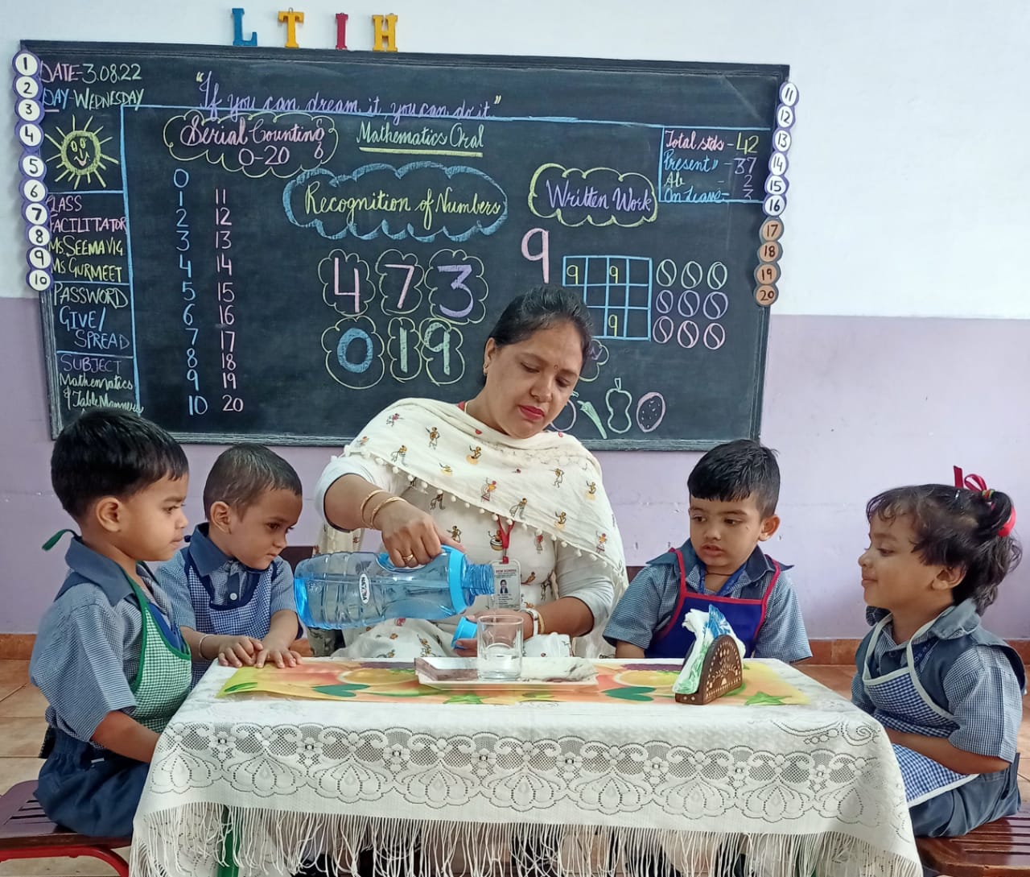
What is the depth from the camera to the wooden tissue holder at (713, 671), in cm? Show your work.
Opposite edges: (732, 636), (685, 704)
Actual span across the view ≈ 11.5 cm
Span in the image = √((732 − 685)² + (704 − 636)²) = 83 px
Focal length ≈ 900 px
Distance from the camera = focal length × actual span ÷ span in the image = 900 × 11.5 ÷ 83 = 124.7 cm
